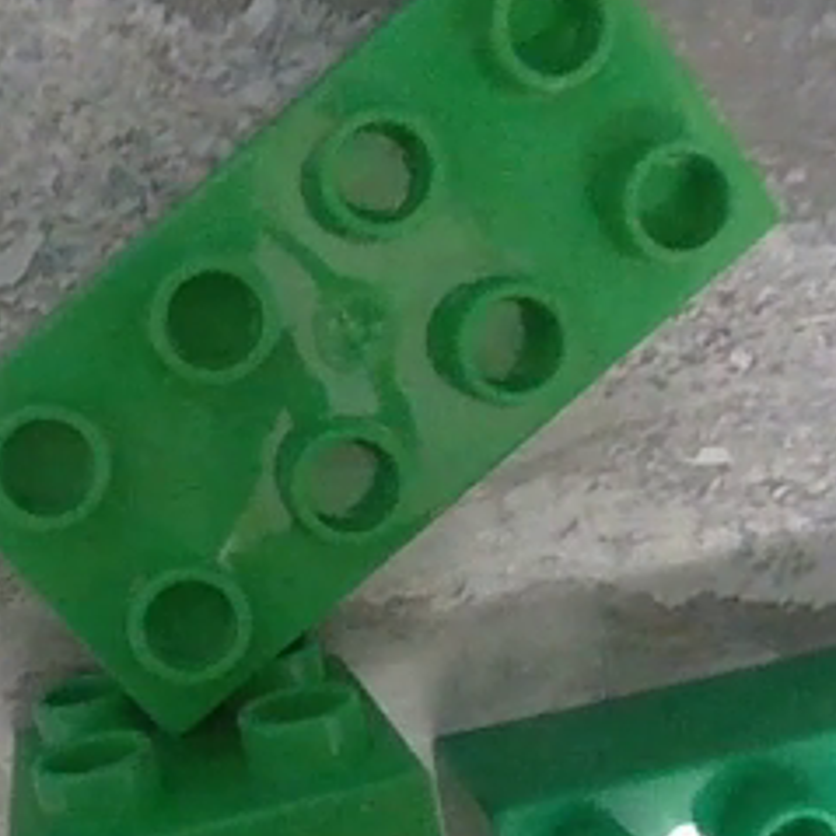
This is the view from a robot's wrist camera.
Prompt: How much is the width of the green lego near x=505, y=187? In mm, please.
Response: 31 mm

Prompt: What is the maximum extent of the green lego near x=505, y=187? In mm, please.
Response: 62 mm

